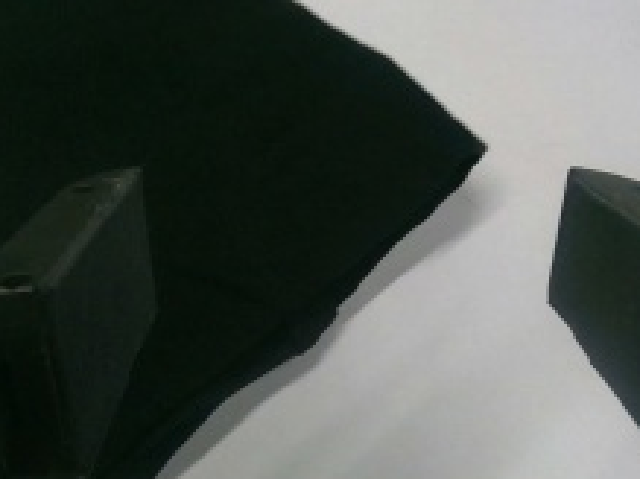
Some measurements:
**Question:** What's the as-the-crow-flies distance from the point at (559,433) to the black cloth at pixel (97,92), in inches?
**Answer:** 6.5 inches

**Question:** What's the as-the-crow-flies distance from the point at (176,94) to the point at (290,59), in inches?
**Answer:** 1.5 inches

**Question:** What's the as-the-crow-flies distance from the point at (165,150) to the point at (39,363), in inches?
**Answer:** 4.7 inches

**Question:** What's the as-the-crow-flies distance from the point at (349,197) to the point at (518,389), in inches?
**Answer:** 2.8 inches

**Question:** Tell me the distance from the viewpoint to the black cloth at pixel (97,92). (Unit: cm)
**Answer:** 19.2 centimeters

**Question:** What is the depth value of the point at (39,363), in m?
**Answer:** 0.072 meters

